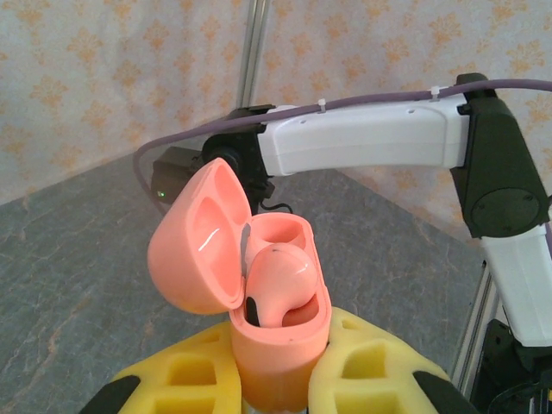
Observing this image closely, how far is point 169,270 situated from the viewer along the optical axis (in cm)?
5.8

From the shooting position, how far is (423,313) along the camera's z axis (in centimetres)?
56.3

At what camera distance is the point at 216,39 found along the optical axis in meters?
0.771

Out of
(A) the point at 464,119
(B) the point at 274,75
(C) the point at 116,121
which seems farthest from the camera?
(B) the point at 274,75

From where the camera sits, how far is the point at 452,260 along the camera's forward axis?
0.673 m

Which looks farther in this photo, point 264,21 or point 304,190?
point 264,21

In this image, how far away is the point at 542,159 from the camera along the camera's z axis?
61.8cm

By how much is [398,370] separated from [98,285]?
512mm

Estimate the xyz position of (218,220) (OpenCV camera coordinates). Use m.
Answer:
(-0.013, 0.003, 0.081)

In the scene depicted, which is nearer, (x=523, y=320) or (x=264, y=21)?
(x=523, y=320)

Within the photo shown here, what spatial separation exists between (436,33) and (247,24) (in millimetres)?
430

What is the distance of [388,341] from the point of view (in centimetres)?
6.9

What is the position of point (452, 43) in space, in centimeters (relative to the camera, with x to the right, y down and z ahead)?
(33.2, -30.2, 61.8)

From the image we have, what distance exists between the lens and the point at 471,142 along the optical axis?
262 mm

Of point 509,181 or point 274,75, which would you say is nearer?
point 509,181

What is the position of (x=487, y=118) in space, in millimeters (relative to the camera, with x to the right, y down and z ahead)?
(159, -66, 248)

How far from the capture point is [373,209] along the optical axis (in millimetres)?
743

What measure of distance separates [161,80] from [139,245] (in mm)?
365

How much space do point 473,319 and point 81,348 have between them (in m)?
0.604

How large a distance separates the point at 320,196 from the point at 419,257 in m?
0.234

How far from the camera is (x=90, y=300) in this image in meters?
0.467

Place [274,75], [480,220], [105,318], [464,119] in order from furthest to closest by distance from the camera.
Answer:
[274,75] > [105,318] > [480,220] > [464,119]

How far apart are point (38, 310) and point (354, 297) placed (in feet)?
1.507
